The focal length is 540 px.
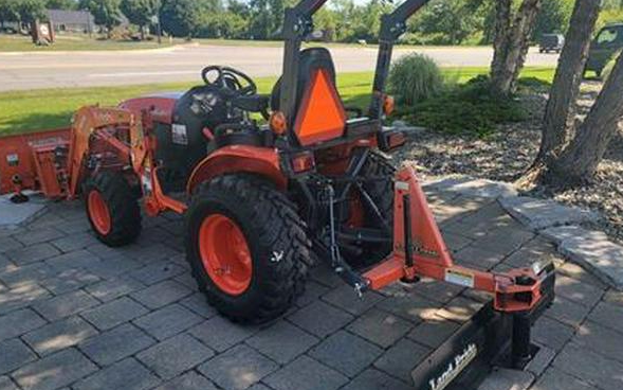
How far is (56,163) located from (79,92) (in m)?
9.27

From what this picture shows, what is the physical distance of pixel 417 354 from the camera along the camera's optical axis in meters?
2.96

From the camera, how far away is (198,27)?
71.5m

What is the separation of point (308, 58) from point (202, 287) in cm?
153

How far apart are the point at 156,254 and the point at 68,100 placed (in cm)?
935

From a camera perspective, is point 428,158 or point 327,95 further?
point 428,158

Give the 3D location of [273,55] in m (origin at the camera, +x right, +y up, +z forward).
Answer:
(-2.11, 7.69, 29.77)

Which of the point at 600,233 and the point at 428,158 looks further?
the point at 428,158

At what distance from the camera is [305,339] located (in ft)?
10.1

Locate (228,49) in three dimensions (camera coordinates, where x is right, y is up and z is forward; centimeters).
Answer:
(-583, 1028, 3796)

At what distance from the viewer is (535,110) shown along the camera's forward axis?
33.8ft

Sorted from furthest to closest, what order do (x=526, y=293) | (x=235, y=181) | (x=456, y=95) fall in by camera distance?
(x=456, y=95) > (x=235, y=181) > (x=526, y=293)

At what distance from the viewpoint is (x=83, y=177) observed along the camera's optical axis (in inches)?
188

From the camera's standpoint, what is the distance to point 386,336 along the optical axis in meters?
3.13

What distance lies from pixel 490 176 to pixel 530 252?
219 centimetres

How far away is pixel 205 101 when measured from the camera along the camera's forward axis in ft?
13.1

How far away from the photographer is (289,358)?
2.91 meters

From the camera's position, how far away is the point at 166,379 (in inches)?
107

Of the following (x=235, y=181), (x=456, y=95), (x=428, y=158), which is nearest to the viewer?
(x=235, y=181)

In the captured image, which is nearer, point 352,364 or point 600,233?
point 352,364

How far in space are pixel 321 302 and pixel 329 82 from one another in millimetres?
1394

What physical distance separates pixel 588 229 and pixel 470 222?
36.6 inches

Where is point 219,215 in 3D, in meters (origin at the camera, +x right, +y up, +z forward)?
(-0.55, -0.12, 3.23)
